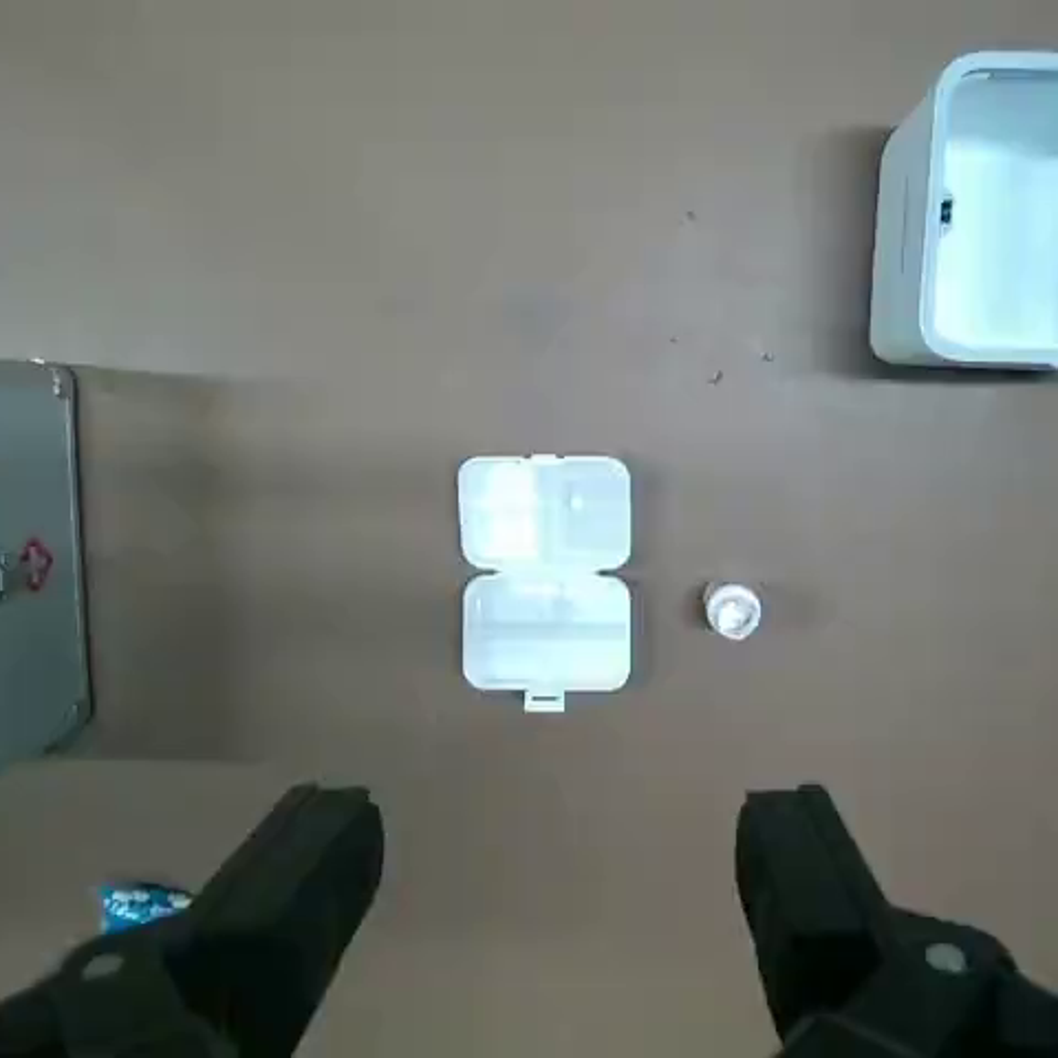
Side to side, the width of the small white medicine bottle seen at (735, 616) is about 3.6 centimetres.
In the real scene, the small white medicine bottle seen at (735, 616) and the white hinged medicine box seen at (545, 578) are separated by 12.6 centimetres, point to point.
